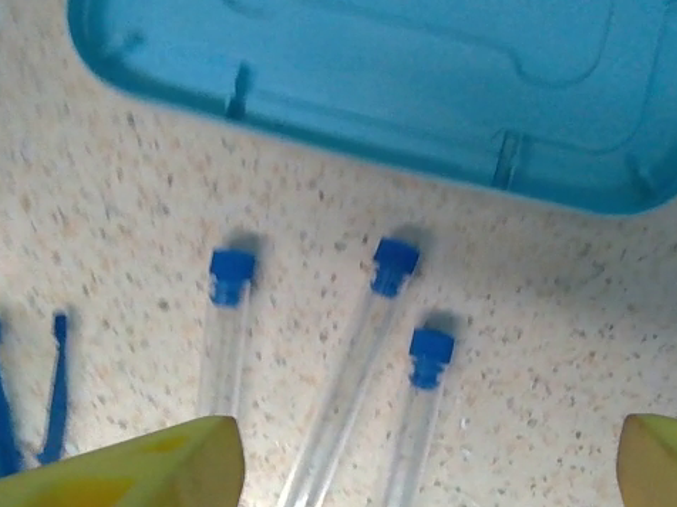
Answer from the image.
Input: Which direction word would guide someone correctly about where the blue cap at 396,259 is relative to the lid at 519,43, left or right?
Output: left
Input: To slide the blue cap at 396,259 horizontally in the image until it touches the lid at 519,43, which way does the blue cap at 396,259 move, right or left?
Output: right
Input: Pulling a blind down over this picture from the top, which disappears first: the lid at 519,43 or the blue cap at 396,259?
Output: the lid
